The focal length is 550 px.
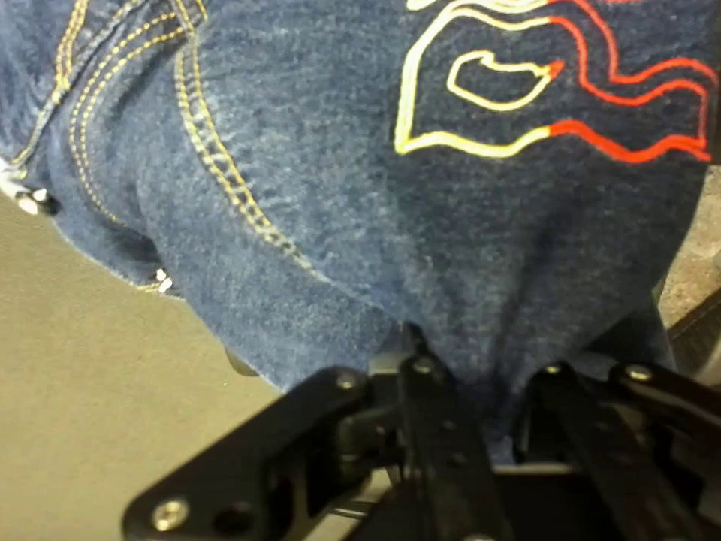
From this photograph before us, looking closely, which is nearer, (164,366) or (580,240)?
(580,240)

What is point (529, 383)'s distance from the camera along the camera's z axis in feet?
0.397

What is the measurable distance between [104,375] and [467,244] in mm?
1707

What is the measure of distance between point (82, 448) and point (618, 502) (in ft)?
6.790

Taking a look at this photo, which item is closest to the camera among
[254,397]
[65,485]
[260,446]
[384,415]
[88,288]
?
[260,446]

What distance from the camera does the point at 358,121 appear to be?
12.8cm

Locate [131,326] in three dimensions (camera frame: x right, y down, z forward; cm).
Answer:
(-62.7, 15.3, 148.8)

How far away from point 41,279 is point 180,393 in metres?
0.504

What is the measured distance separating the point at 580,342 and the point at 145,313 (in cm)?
148.1

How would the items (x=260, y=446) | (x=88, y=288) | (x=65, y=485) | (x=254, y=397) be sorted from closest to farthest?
(x=260, y=446) < (x=88, y=288) < (x=254, y=397) < (x=65, y=485)

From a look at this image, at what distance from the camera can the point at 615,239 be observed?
119 mm

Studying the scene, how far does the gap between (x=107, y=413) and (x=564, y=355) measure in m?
1.843

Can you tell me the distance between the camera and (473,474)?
0.085 metres

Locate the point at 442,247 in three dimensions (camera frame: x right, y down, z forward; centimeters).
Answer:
(1.8, -0.5, 12.3)

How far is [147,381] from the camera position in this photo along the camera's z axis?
1.611 m

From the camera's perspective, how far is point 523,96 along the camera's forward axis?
0.396ft

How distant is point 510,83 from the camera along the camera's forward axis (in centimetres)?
12.2

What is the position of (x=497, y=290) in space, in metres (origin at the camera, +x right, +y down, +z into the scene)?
(0.030, 0.004, 0.120)

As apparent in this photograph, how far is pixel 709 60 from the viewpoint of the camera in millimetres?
117

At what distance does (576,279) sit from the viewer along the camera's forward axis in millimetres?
120

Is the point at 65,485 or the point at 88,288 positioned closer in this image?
the point at 88,288

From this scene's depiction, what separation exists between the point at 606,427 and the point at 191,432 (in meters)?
1.805

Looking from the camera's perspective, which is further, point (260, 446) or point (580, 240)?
point (580, 240)
